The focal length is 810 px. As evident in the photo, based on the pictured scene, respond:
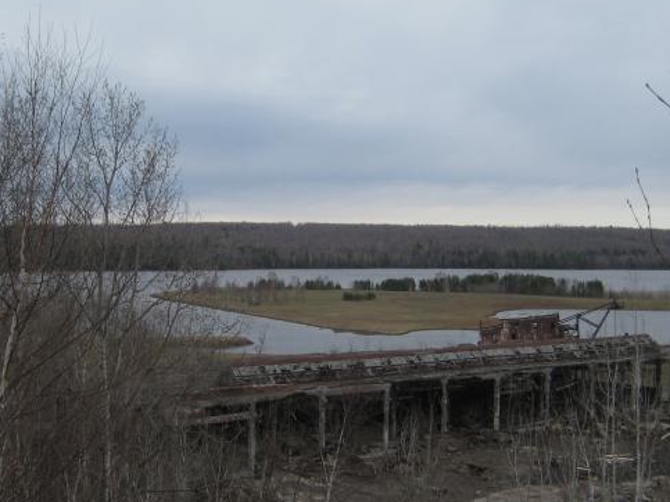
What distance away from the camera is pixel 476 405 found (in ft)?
138

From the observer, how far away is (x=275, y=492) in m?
17.2

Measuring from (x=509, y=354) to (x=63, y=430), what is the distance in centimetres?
3541

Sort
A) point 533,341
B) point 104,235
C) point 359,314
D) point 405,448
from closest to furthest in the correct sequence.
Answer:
1. point 104,235
2. point 405,448
3. point 533,341
4. point 359,314

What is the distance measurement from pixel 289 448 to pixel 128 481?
19.2m

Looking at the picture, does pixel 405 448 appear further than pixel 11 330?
Yes

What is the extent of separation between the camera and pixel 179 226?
19868 mm

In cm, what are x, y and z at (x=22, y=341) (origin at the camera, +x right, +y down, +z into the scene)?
(-251, 73, 639)

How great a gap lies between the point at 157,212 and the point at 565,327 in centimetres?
3851

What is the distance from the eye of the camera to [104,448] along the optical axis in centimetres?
871

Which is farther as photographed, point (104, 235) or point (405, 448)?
point (405, 448)

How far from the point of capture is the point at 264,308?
196 feet

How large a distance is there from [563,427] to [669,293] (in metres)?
8.51

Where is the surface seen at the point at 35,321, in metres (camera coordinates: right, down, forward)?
(-2.59, 0.61, 6.91)

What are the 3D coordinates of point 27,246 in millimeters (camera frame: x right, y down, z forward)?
(-2267, -35, 5898)

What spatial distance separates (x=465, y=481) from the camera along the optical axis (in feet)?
92.0

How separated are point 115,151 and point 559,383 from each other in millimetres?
35590

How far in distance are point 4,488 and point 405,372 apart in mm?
30345

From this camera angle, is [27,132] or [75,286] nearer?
[27,132]

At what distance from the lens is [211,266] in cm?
2562

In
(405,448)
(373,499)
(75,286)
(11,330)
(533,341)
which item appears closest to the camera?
(11,330)

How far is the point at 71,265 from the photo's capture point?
28.0 ft

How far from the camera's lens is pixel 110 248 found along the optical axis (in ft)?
44.0
